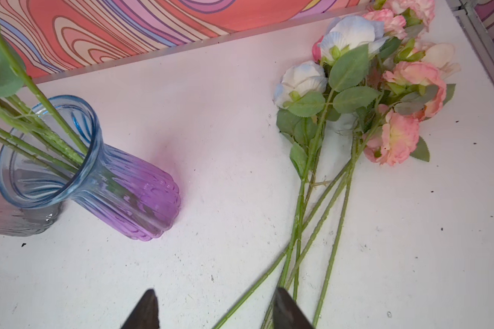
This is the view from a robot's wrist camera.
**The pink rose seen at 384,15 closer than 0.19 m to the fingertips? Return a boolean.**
False

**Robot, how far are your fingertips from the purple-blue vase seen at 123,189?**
0.211 m.

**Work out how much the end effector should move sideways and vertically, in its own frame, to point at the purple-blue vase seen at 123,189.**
Left: 0.094 m, down: 0.069 m.

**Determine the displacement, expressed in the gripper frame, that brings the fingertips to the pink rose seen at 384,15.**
Right: 0.253 m, up: 0.096 m, forward: 0.342 m.

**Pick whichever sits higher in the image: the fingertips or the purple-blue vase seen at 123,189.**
The purple-blue vase seen at 123,189.

